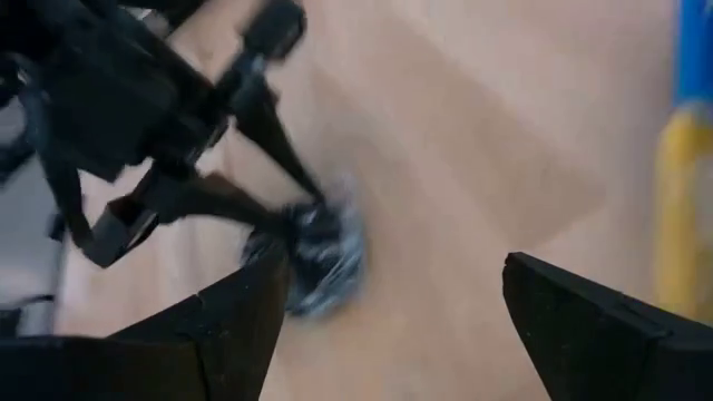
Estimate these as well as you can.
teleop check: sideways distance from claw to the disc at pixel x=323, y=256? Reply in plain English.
The lateral move that lines the hand up with the disc at pixel x=323, y=256 is 3.2 centimetres to the left.

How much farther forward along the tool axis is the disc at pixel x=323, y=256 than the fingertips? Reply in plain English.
Measured along the approach axis, the fingertips are short of the disc at pixel x=323, y=256 by 9.8 centimetres.

